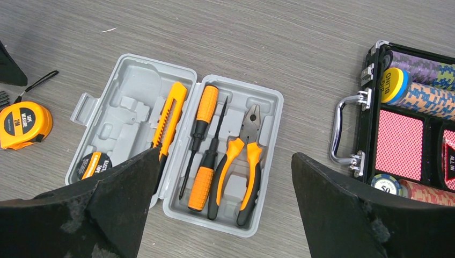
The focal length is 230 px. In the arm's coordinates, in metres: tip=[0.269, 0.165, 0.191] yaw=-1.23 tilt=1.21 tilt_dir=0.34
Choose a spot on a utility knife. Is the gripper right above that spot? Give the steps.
Utility knife: at (170, 110)
Where the gripper would land: (224, 181)
Gap right in the picture ≈ -0.075 m
Gap up in the picture ≈ 0.096 m
Picture right, in the arm's axes = (cos(yaw), sin(yaw)) = (cos(-1.23), sin(-1.23)) = (0.334, -0.942)
Picture up, in the arm's axes = (-sin(yaw), cos(yaw)) = (0.942, 0.334)
Move = gap right × picture right + gap up × picture up = -0.075 × (0.334, -0.942) + 0.096 × (0.942, 0.334) = (0.065, 0.103) m
Target = tip + move = (0.269, 0.165) + (0.065, 0.103) = (0.334, 0.268) m
Distance to move = √(0.065² + 0.103²) = 0.122 m
Lined up (within 0.02 m)? 0.122 ≥ 0.02, so no
